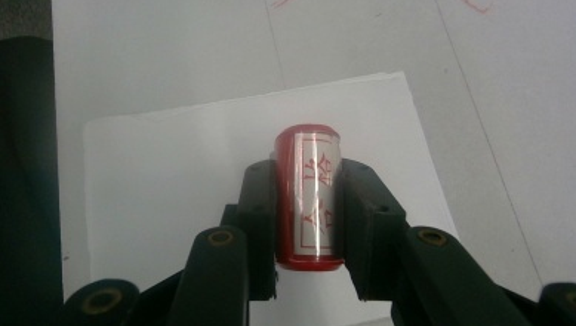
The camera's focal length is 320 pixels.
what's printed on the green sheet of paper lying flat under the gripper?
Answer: the sheet under the gripper is white, not green, and it looks blank.
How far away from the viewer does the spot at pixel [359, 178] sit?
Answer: Around 92 millimetres.
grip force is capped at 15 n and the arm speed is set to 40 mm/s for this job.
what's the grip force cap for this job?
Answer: 15 n
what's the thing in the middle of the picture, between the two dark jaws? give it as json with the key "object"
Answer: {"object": "red can with a white label"}
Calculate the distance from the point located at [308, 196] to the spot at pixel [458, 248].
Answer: Around 40 millimetres.
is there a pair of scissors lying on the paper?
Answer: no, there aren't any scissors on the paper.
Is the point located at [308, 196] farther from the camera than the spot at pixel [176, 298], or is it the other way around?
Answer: The point located at [308, 196].
